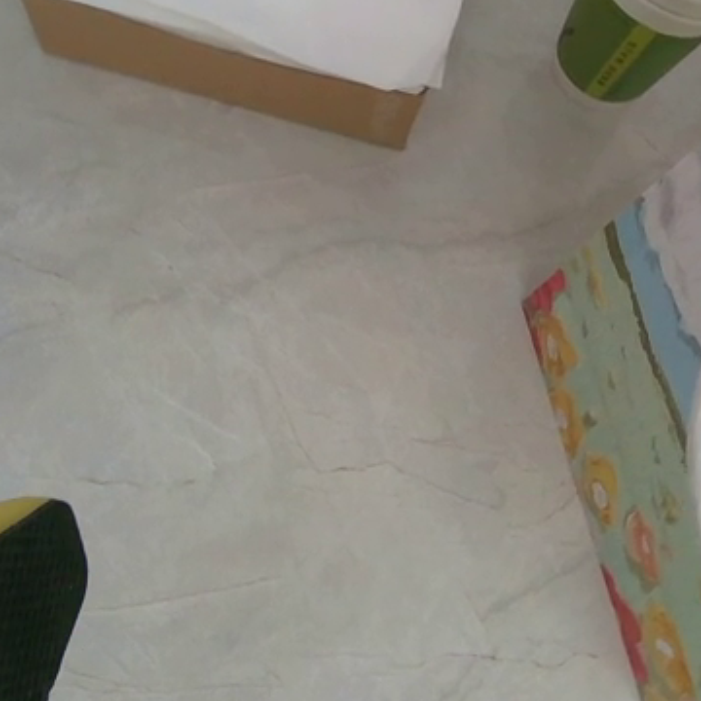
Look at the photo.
Q: Quick one: left or right to back the gripper off from the brown box located at 78,32?
A: left
B: right
A: B: right
Q: Would moving the gripper ahead by 10 cm leave its fingertips short of the brown box located at 78,32?
A: Yes
B: No
A: A: Yes
